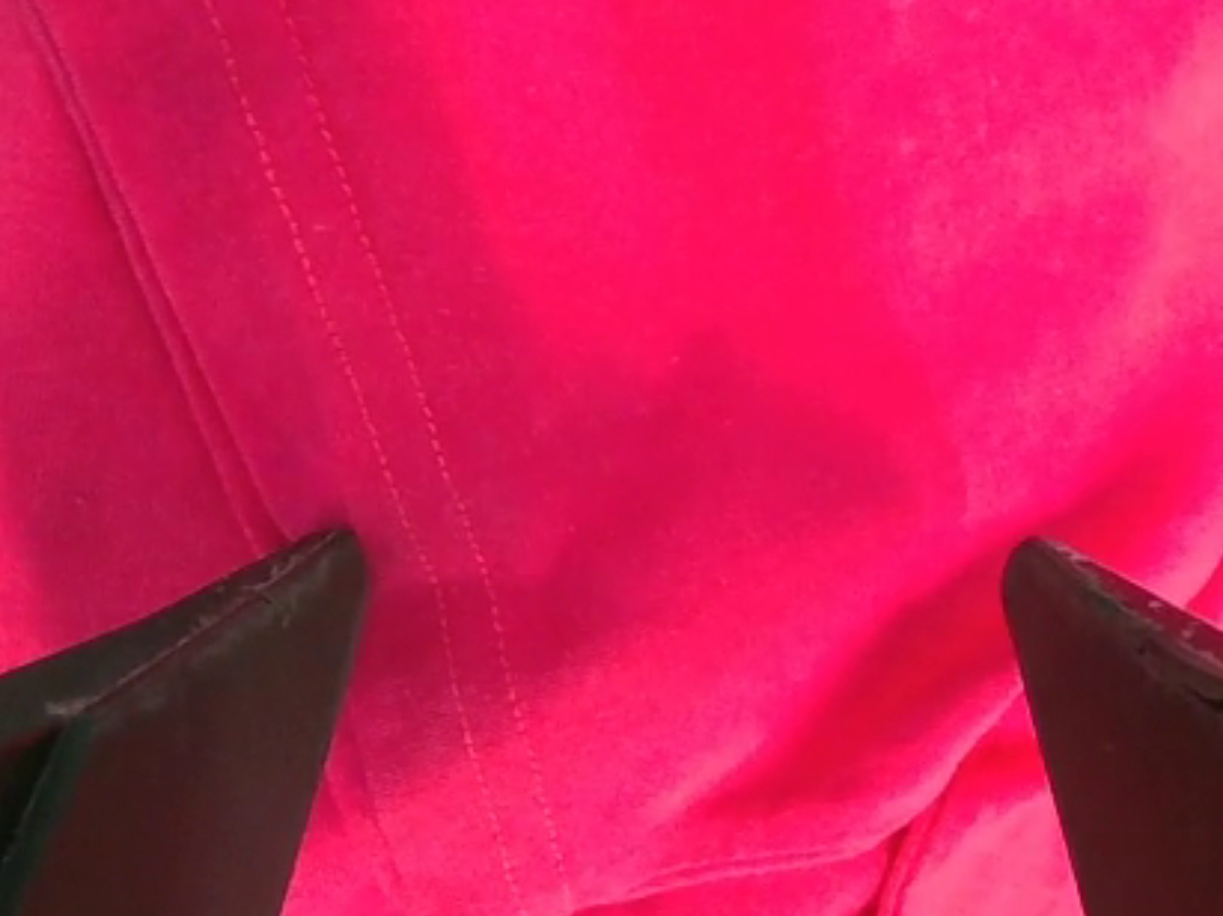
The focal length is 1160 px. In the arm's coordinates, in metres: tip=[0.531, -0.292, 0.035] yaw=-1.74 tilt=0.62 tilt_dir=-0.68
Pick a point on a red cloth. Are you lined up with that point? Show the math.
Red cloth: pixel (703, 168)
Going straight down, the gripper lands at: (658, 540)
Error right in the image ≈ 0.007 m
Error up in the image ≈ 0.049 m
Image right, in the arm's axes = (cos(yaw), sin(yaw)) = (cos(-1.74), sin(-1.74)) = (-0.168, -0.986)
Image up, in the arm's axes = (-sin(yaw), cos(yaw)) = (0.986, -0.168)
Move = error right × image right + error up × image up = 0.007 × (-0.168, -0.986) + 0.049 × (0.986, -0.168) = (0.047, -0.015) m
Goal = tip + move = (0.531, -0.292) + (0.047, -0.015) = (0.578, -0.307) m
Distance to move = √(0.047² + (-0.015)²) = 0.049 m
Lined up (within 0.02 m)? 0.049 ≥ 0.02, so no
